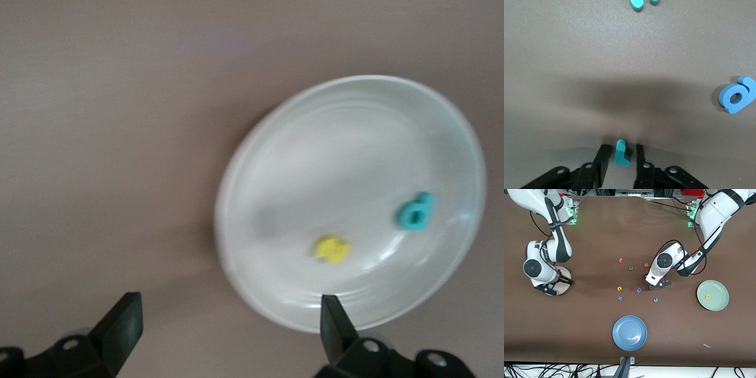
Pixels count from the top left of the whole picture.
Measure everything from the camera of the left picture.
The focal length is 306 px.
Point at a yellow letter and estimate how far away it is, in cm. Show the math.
Pixel: (331, 249)
Edge pixels: (324, 261), (337, 238)
Apparent span = √((337 - 324)² + (261 - 238)²) = 26 px
Real span ≈ 2.3 cm
Depth = focal length · real span / apparent span = 306 · 2.3 / 26 = 27.1 cm
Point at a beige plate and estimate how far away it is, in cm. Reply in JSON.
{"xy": [236, 165], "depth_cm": 20.1}
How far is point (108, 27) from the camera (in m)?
0.188
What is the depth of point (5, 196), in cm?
21.1
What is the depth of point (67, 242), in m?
0.226
